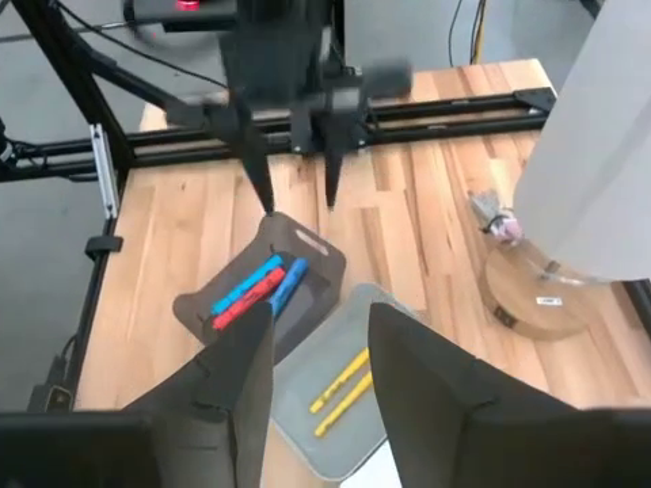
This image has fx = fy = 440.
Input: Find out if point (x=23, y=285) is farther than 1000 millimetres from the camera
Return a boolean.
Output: True
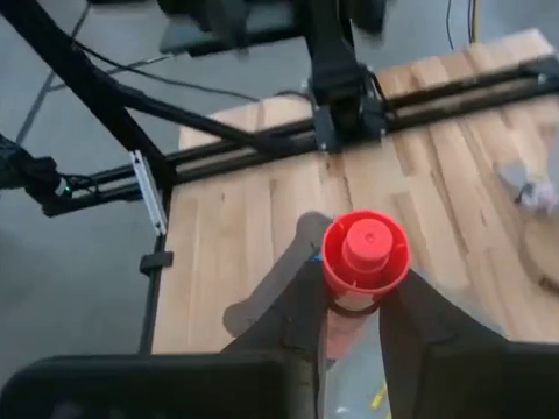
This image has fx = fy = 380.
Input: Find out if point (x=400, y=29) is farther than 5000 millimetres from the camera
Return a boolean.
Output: False
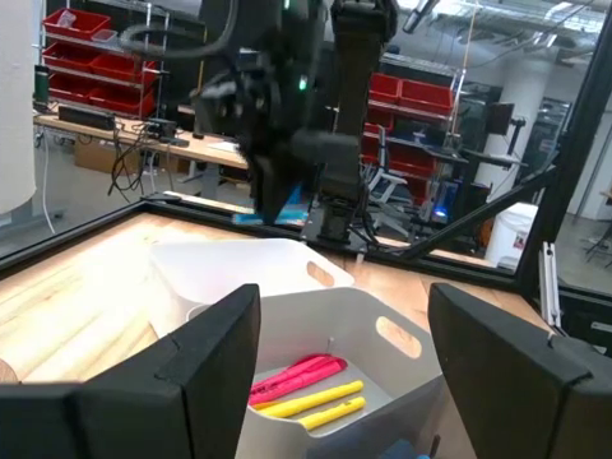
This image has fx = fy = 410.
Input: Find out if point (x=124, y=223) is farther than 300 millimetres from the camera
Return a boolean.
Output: True
